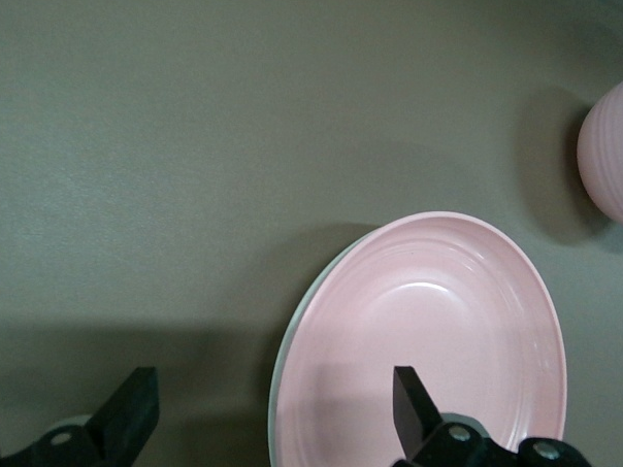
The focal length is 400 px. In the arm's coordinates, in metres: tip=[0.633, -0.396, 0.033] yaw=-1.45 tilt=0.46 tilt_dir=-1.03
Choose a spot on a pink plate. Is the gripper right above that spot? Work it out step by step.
Pink plate: pixel (454, 323)
Going straight down, the gripper lands at: (247, 354)
Offset right in the picture ≈ 0.130 m
Offset up in the picture ≈ 0.006 m
Picture right, in the arm's axes = (cos(yaw), sin(yaw)) = (cos(-1.45), sin(-1.45)) = (0.121, -0.993)
Picture up, in the arm's axes = (-sin(yaw), cos(yaw)) = (0.993, 0.121)
Move = offset right × picture right + offset up × picture up = 0.130 × (0.121, -0.993) + 0.006 × (0.993, 0.121) = (0.022, -0.128) m
Goal = tip + move = (0.633, -0.396) + (0.022, -0.128) = (0.655, -0.524) m
Distance to move = √(0.022² + (-0.128)²) = 0.130 m
Lined up (within 0.02 m)? 0.130 ≥ 0.02, so no
